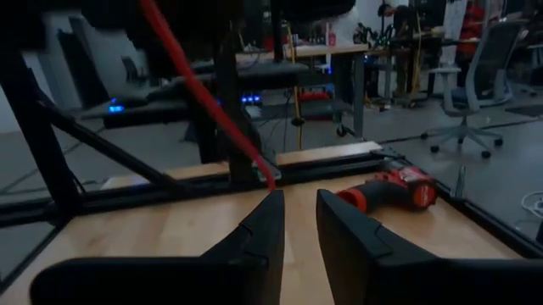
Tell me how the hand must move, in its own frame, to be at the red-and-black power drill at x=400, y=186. right: 208 mm; down: 165 mm; forward: 329 mm
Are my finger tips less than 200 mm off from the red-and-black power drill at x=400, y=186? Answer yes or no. no
